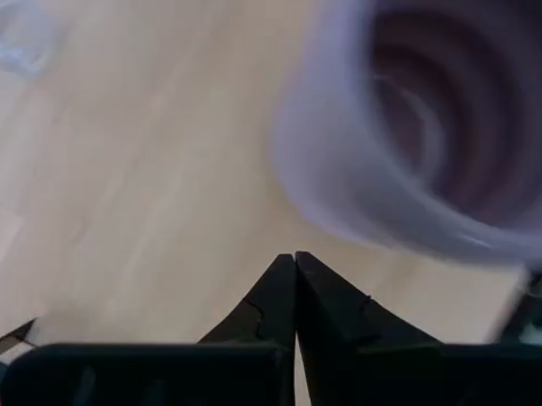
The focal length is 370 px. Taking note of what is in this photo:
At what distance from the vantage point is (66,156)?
30.0cm

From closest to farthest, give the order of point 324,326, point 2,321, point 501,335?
point 324,326 → point 2,321 → point 501,335

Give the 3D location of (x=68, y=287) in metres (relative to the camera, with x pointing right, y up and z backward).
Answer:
(-0.172, -0.071, -0.298)

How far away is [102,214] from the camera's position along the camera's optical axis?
0.303 m

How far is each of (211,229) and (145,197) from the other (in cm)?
6.3

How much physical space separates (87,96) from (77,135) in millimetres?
35

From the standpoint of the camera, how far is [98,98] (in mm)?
304

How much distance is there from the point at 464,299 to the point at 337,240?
0.424 feet

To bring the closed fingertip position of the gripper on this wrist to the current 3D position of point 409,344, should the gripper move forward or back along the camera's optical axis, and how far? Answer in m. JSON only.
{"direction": "back", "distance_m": 0.051}

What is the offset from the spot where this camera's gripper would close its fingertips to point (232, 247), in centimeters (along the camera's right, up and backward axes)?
(-3.8, -1.8, -20.5)

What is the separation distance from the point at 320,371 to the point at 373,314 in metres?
0.016

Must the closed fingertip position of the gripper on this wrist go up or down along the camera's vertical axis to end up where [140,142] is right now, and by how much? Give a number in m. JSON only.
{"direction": "up", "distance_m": 0.072}

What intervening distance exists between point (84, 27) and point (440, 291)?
15.31 inches

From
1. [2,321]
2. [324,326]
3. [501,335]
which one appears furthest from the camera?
[501,335]

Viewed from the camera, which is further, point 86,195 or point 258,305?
point 86,195

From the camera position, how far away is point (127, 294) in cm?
30.4

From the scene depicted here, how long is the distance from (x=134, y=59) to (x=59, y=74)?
0.065m

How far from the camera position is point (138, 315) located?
305 millimetres

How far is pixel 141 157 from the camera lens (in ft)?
1.009

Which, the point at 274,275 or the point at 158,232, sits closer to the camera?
the point at 274,275

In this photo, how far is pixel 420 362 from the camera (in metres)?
0.038

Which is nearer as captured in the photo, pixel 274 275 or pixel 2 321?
pixel 274 275

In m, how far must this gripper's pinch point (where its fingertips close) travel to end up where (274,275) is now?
0.023

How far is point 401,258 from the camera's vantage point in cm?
33.1

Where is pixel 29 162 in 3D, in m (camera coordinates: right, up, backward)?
(-0.204, 0.034, -0.296)

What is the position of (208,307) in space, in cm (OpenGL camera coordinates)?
(-5.4, -9.0, -31.2)

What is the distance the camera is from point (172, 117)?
0.311m
